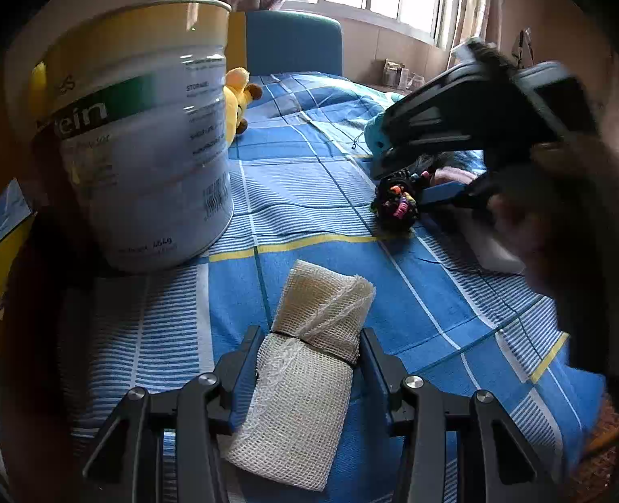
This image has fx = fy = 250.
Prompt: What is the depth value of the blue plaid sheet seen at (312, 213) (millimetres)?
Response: 207 mm

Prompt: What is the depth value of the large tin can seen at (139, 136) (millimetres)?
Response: 91 mm

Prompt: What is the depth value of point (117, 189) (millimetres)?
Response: 101 mm

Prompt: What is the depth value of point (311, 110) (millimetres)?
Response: 456 mm

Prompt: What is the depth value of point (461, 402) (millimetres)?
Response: 63 mm

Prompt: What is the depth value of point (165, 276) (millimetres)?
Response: 144 mm

